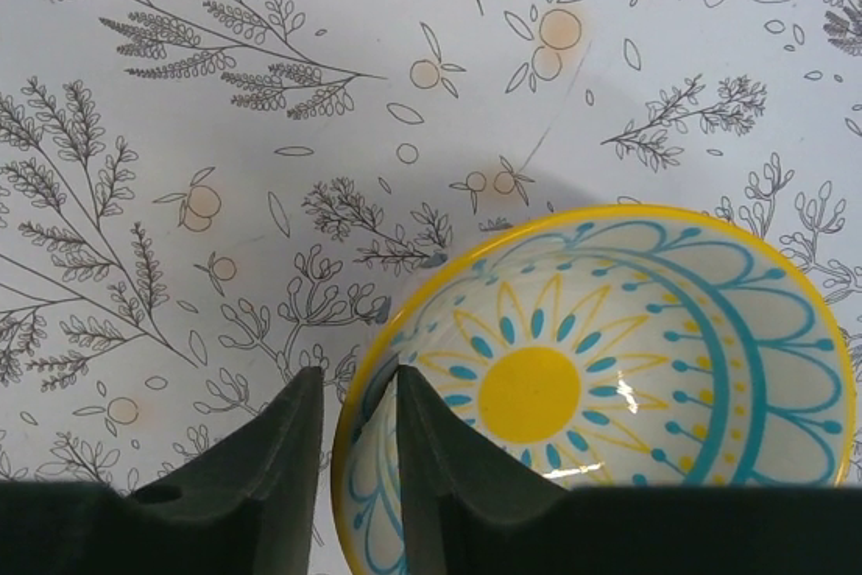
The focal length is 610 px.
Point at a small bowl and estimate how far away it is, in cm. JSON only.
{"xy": [624, 345], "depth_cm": 17.3}
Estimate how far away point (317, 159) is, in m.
0.177
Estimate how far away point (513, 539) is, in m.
0.042
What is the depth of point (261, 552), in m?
0.060
